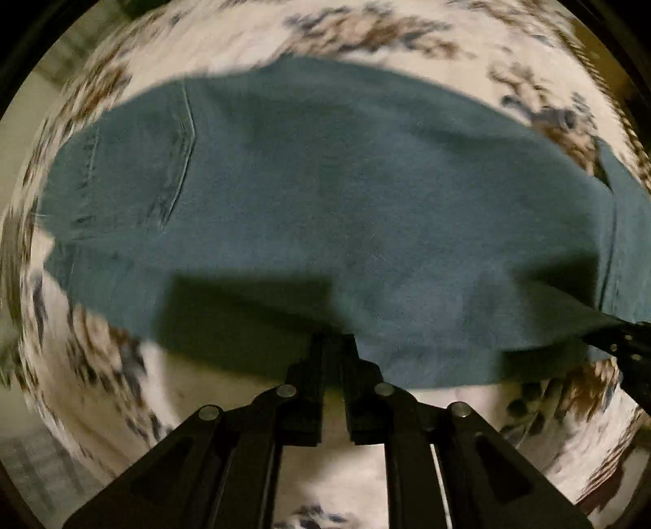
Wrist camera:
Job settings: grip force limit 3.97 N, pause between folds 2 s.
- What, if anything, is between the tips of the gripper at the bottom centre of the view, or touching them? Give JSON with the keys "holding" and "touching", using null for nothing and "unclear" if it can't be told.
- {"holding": null, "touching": "unclear"}
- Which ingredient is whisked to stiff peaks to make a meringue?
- Egg whites
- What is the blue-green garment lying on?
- The blue-green garment is lying on a cream fabric surface with a floral pattern.
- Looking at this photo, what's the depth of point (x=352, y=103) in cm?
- I'd estimate 14.5 centimetres.
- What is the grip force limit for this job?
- The grip force limit is 3.97 N.
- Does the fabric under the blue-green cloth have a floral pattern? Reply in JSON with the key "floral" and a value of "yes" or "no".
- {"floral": "yes"}
